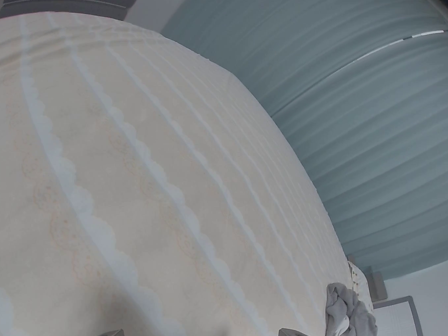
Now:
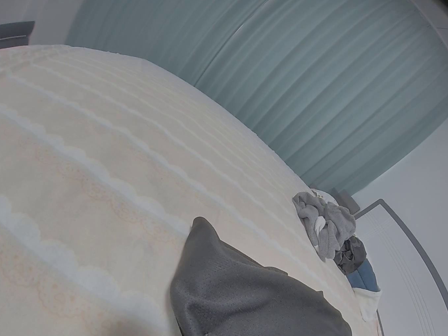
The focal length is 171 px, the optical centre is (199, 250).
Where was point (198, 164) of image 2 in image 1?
[247, 254]
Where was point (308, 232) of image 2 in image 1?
[327, 332]
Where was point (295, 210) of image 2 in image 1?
[325, 302]
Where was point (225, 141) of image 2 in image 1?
[286, 207]
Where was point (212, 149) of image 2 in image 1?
[270, 223]
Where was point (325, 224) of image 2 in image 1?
[347, 329]
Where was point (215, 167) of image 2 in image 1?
[264, 255]
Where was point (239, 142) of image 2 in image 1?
[299, 206]
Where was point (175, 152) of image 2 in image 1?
[227, 234]
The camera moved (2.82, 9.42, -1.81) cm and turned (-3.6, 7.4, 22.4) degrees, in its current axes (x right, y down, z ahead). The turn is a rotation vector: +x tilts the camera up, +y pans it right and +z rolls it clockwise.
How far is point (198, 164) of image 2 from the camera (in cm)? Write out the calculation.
In image 1: (247, 254)
Lens distortion: too large to triangulate
Depth ≈ 22.2 cm
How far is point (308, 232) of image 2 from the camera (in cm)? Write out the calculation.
In image 1: (327, 332)
Lens distortion: too large to triangulate
Depth ≈ 37.2 cm
